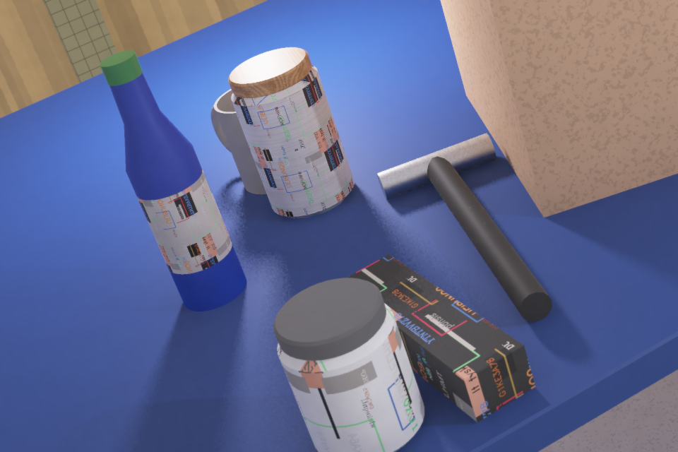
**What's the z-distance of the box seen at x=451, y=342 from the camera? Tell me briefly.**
About 79.4 cm.

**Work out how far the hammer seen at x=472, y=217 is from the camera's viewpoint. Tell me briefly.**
Close to 95.8 cm.

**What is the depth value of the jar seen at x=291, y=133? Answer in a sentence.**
It's roughly 105.5 cm from the lens.

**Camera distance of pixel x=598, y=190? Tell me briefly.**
Around 96.7 cm.

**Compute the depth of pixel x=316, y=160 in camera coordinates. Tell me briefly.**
Maybe 107.3 cm.

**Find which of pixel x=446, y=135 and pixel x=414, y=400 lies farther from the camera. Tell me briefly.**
Pixel x=446, y=135.

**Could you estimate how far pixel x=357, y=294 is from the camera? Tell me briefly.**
75.5 cm or so.

